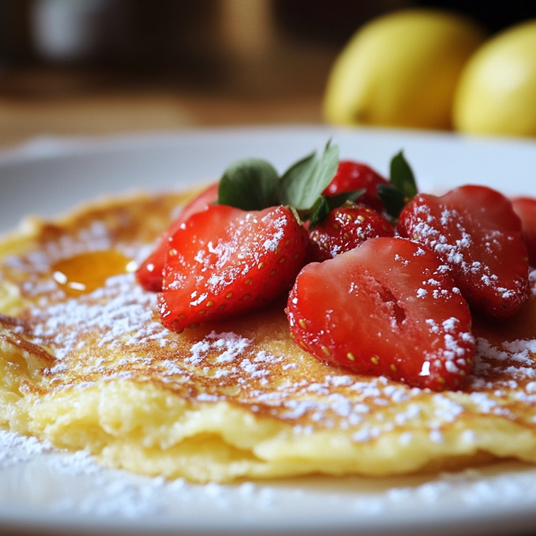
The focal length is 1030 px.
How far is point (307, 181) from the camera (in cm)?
22.5
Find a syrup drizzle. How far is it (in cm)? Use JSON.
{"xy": [90, 270], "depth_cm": 25.9}
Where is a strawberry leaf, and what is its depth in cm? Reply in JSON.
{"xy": [398, 186], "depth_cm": 23.5}
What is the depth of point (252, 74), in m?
0.48
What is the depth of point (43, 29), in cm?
44.4
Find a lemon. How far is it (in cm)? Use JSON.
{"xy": [401, 69], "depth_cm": 37.7}
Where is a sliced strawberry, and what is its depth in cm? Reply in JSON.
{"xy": [385, 314], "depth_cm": 19.7}
